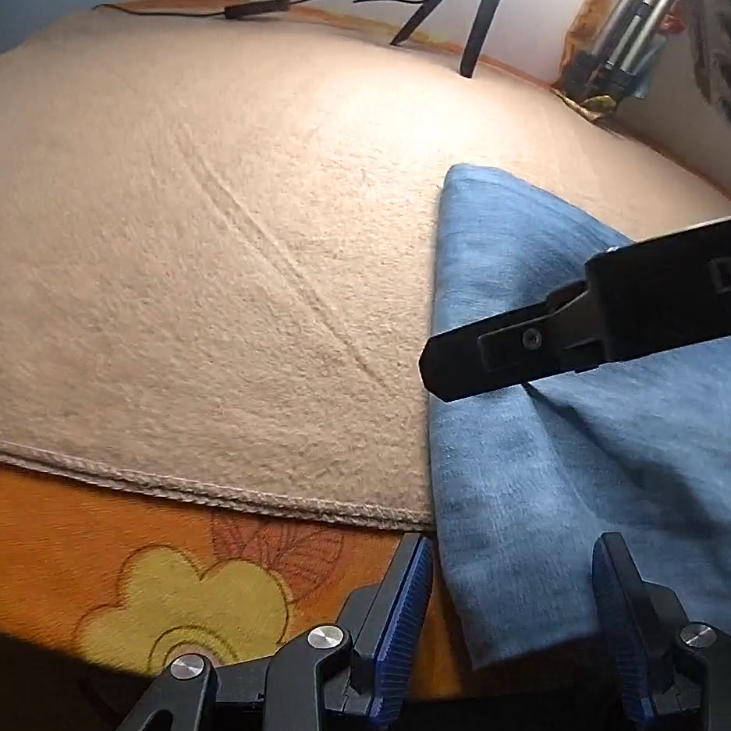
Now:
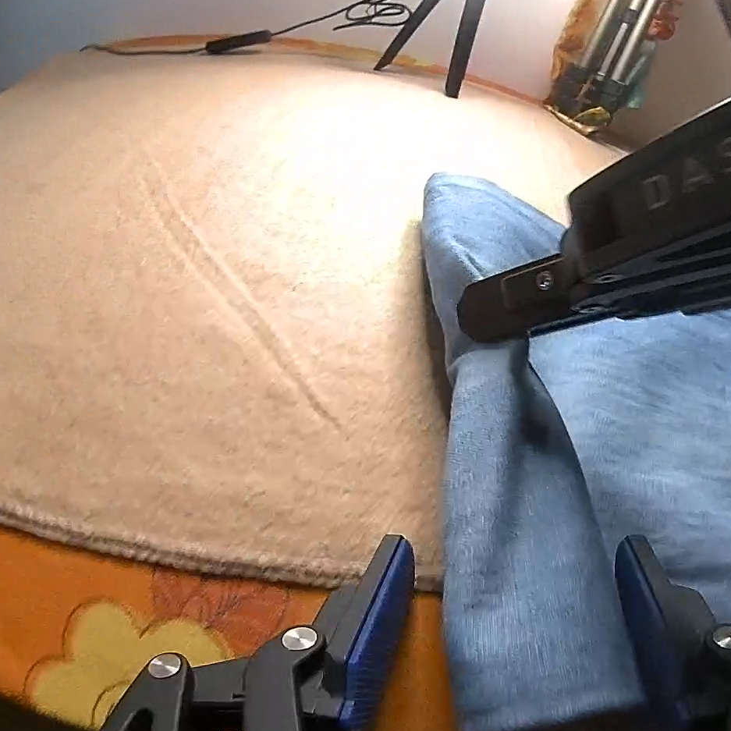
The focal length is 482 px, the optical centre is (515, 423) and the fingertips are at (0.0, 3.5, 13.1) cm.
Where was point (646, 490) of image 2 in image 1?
[645, 454]
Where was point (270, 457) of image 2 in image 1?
[323, 411]
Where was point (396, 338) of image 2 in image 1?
[431, 308]
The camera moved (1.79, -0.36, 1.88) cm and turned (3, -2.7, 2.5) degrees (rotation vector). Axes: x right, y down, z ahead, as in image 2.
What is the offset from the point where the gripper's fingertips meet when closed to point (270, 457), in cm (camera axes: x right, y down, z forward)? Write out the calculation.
Match in image 1: (323, 411)
Lens distortion: too large to triangulate
Depth by eye: about 12.8 cm
Right of the camera: about -7.2 cm
Down from the camera: about 1.0 cm
From the fingertips = (right, down, depth) - fingertips = (-7.2, 1.0, 12.8) - (0.0, 3.5, 13.1) = (-7.2, -2.5, -0.3) cm
If I closed now, would that point be between the fingertips? no
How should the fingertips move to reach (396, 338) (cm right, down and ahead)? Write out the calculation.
Match in image 1: (431, 308)
Lens distortion: small
With the camera's turn undone = (431, 308) rotated by (-3, 2.7, -2.5) degrees = (451, 338)
Shift in x = 451 - 396 = 55 px
Pixels from centre = 451 - 515 = -64 px
Depth = (focal length * move right - pixels from centre * move ahead) / shift = (482 * 1.79 - (-64) * 1.88) / 55 = (862.78 - (-120.32)) / 55 = 983.1 / 55 = 17.9 cm
Right of the camera = (x - centre x) * depth / focal length = (396 - 515) * 17.9 / 482 = -4.4 cm
Down from the camera = (y - centre y) * depth / focal length = (338 - 423) * 17.9 / 482 = -3.2 cm
From the fingertips = (right, down, depth) - fingertips = (-4.4, -3.2, 17.9) - (0.0, 3.5, 13.1) = (-4.4, -6.7, 4.8) cm
If I closed now, would that point be between the fingertips? no
